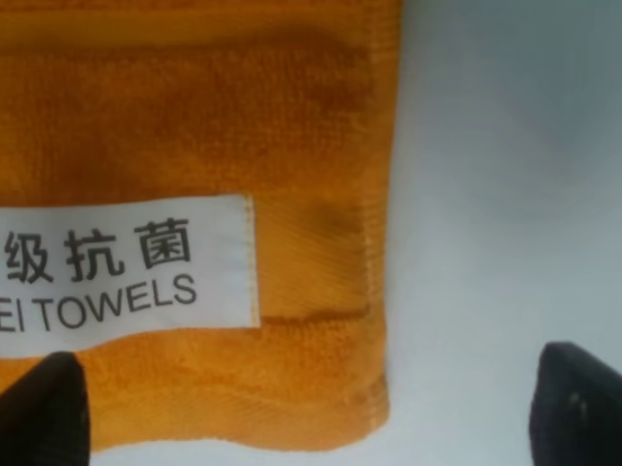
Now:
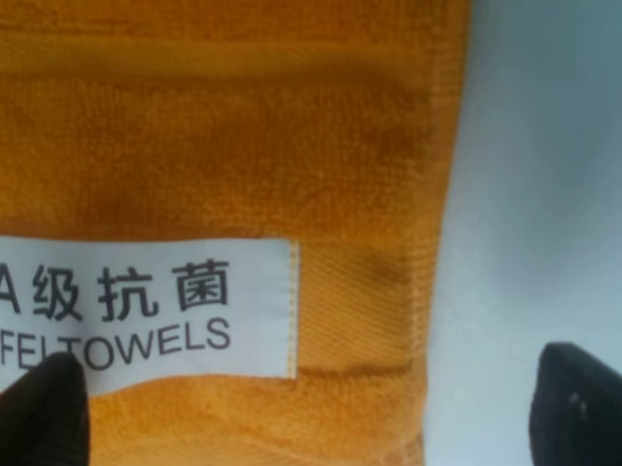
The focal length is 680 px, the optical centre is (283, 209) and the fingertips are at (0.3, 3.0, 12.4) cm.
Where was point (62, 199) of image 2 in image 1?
[27, 169]
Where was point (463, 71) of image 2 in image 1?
[400, 27]
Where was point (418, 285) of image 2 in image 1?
[371, 233]
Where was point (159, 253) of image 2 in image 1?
[121, 215]
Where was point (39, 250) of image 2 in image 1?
[9, 218]
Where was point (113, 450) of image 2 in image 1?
[95, 407]
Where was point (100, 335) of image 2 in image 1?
[71, 295]
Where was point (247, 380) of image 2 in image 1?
[215, 332]
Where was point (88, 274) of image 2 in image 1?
[55, 238]
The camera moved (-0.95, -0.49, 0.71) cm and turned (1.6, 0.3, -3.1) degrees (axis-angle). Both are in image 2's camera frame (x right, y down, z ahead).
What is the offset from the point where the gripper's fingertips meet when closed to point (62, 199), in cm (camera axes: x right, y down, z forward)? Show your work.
Same point in image 1: (27, 169)
Lens distortion: small
Without the rotation = (27, 169) rotated by (-1.6, -0.3, 3.1) degrees = (25, 174)
Shift in x = 25 - 62 = -37 px
Pixels from centre = 25 - 283 = -258 px
Depth = (focal length * move right - pixels from centre * move ahead) / shift = (680 * (-0.95) - (-258) * 0.71) / (-37) = (-646 - (-183.18)) / (-37) = -462.82 / (-37) = 12.5 cm
Right of the camera = (x - centre x) * depth / focal length = (62 - 283) * 12.5 / 680 = -4.1 cm
Down from the camera = (y - centre y) * depth / focal length = (199 - 209) * 12.5 / 680 = -0.2 cm
Offset = (right, down, depth) - fingertips = (-4.1, -0.2, 12.5) - (0.3, 3.0, 12.4) = (-4.4, -3.2, 0.1) cm
Between the fingers? no
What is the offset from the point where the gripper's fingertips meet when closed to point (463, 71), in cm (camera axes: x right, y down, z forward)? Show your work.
Same point in image 1: (400, 27)
Lens distortion: small
Without the rotation = (400, 27) rotated by (-1.6, -0.3, 3.1) degrees = (405, 54)
Shift in x = 405 - 463 = -58 px
Pixels from centre = 405 - 283 = 122 px
Depth = (focal length * move right - pixels from centre * move ahead) / shift = (680 * (-0.95) - 122 * 0.71) / (-58) = (-646 - 86.62) / (-58) = -732.62 / (-58) = 12.6 cm
Right of the camera = (x - centre x) * depth / focal length = (463 - 283) * 12.6 / 680 = 3.3 cm
Down from the camera = (y - centre y) * depth / focal length = (71 - 209) * 12.6 / 680 = -2.6 cm
Offset = (right, down, depth) - fingertips = (3.3, -2.6, 12.6) - (0.3, 3.0, 12.4) = (3.0, -5.6, 0.2) cm
Between the fingers? no
